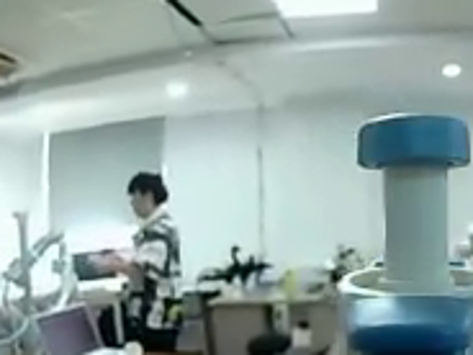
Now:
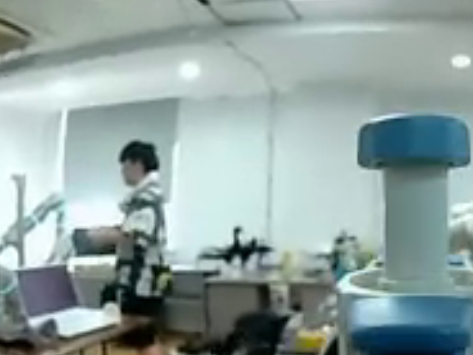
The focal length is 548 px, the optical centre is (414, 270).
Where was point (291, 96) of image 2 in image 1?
[281, 110]
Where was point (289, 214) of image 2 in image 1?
[281, 226]
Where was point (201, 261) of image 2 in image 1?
[201, 282]
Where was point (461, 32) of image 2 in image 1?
[453, 43]
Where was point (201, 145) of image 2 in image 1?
[189, 161]
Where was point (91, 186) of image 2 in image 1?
[76, 208]
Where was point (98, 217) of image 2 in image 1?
[94, 241]
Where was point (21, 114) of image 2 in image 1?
[4, 140]
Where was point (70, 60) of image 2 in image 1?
[55, 85]
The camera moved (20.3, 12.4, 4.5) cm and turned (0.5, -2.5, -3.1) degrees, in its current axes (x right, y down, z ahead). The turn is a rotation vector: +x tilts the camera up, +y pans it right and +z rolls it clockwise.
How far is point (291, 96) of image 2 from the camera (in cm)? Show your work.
Same point in image 1: (281, 110)
Lens distortion: too large to triangulate
Depth by eye: about 508.3 cm
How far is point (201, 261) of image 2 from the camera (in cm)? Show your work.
Same point in image 1: (201, 282)
Lens distortion: too large to triangulate
Depth by eye: about 436.5 cm
